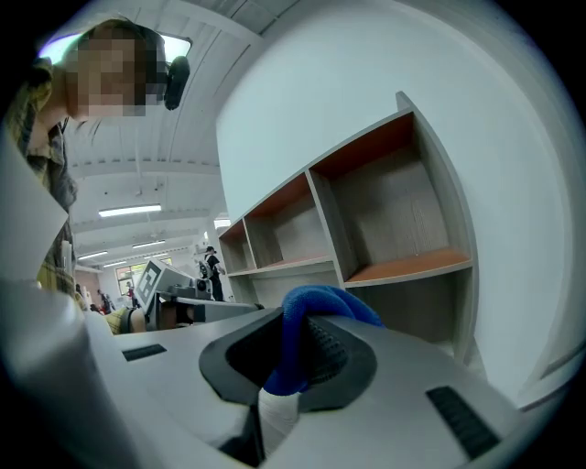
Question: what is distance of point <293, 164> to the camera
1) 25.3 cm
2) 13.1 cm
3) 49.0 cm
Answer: 3) 49.0 cm

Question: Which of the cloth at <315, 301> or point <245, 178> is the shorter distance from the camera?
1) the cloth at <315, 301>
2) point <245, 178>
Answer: 1) the cloth at <315, 301>

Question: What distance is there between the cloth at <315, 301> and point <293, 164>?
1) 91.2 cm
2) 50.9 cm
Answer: 2) 50.9 cm

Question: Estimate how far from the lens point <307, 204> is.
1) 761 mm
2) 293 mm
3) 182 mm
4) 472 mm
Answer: 4) 472 mm

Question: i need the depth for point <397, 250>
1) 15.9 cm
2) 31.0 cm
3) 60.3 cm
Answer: 2) 31.0 cm

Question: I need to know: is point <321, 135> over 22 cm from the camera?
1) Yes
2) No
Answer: 1) Yes

